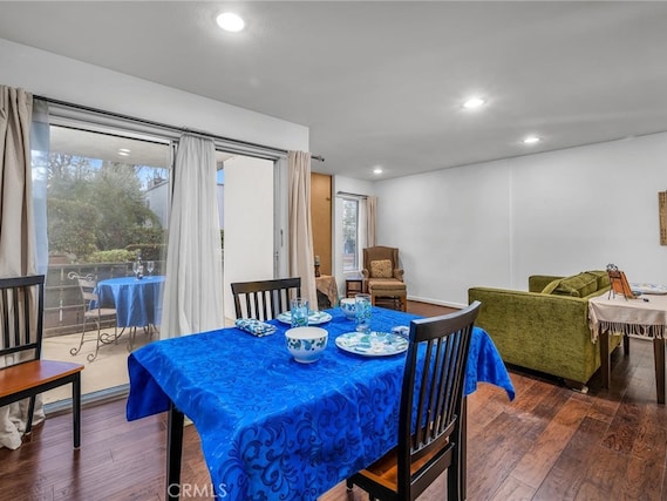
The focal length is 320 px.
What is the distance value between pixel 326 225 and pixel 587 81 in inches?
158

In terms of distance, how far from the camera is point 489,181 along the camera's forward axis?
210 inches

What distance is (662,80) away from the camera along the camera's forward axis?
8.90ft

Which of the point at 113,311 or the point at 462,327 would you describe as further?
the point at 113,311

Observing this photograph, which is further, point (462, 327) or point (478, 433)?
point (478, 433)

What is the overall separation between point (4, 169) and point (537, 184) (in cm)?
586

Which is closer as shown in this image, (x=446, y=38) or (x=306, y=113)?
(x=446, y=38)

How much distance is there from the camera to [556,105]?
3131mm

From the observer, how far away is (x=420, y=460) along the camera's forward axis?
3.81ft

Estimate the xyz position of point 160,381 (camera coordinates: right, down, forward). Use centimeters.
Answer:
(-63, 48, 113)

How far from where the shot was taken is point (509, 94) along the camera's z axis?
2.90m

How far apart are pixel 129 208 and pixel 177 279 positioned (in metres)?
0.71

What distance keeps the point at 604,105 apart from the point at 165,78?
3.95 meters

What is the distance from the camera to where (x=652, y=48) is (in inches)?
89.1

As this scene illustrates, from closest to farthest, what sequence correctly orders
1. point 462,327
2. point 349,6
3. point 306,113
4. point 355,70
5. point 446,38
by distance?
point 462,327 → point 349,6 → point 446,38 → point 355,70 → point 306,113

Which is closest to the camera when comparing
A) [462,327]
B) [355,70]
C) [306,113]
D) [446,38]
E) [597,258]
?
[462,327]

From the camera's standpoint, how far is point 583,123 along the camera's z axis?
3.63m

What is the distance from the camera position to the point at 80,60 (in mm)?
2211

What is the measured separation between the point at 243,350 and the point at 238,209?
12.0 ft

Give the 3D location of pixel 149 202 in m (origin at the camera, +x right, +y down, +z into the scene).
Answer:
(-1.58, -0.41, 2.65)

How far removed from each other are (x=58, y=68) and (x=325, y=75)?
1901 millimetres

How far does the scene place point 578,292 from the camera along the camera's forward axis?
2884 mm

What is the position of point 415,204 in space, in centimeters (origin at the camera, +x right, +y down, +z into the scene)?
(159, -89, 633)
